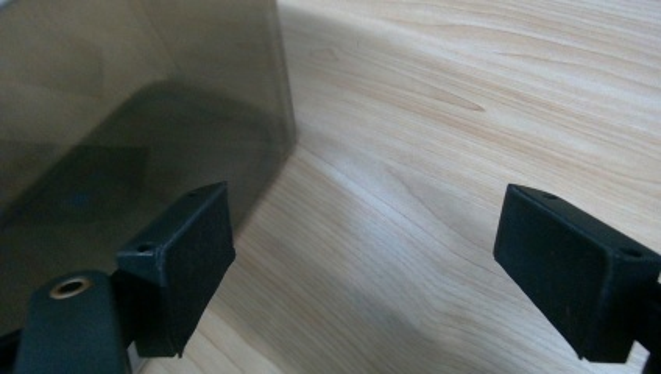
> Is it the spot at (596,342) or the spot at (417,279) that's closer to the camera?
spot at (596,342)
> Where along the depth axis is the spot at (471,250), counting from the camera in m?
0.141
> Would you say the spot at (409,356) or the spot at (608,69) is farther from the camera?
spot at (608,69)
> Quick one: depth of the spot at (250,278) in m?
0.146
